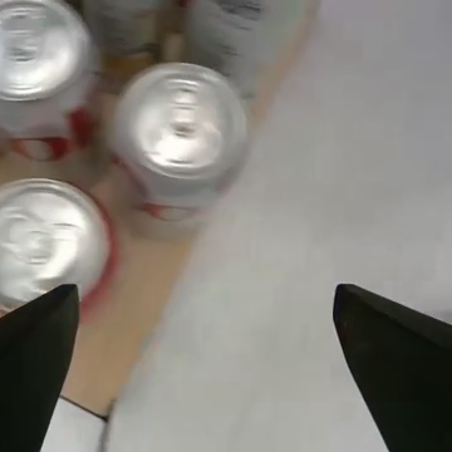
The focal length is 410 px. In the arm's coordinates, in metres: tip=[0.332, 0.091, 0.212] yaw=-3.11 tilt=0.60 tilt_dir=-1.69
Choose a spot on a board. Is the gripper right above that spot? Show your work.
Board: at (138, 313)
Where the gripper would land: (155, 319)
Gap right in the picture ≈ -0.012 m
Gap up in the picture ≈ 0.004 m
Picture right, in the arm's axes = (cos(yaw), sin(yaw)) = (cos(-3.11), sin(-3.11)) = (-1.000, -0.032)
Picture up, in the arm's axes = (-sin(yaw), cos(yaw)) = (0.032, -1.000)
Move = gap right * picture right + gap up * picture up = -0.012 * (-1.000, -0.032) + 0.004 * (0.032, -1.000) = (0.012, -0.004) m
Goal = tip + move = (0.332, 0.091) + (0.012, -0.004) = (0.344, 0.087) m
Distance to move = sqrt(0.012^2 + (-0.004)^2) = 0.013 m
Lined up (within 0.02 m)? 0.013 < 0.02, so yes
